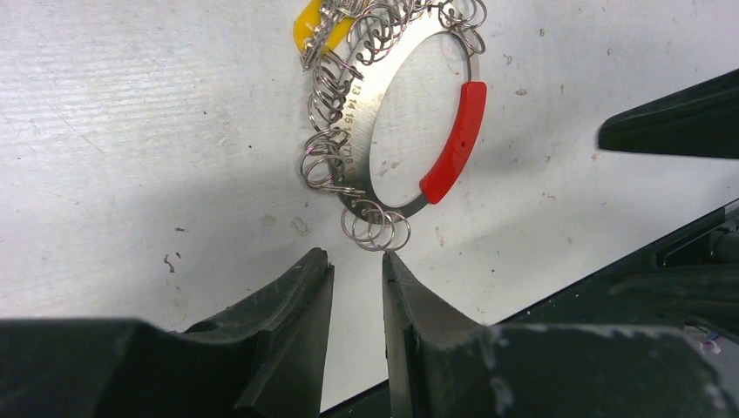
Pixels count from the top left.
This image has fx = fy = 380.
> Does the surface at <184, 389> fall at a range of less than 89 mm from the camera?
yes
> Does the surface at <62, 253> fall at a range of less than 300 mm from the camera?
yes
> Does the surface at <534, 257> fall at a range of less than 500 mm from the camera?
yes
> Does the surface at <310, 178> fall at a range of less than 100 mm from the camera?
no
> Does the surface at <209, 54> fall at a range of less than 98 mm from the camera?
no
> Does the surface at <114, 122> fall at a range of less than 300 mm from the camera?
yes
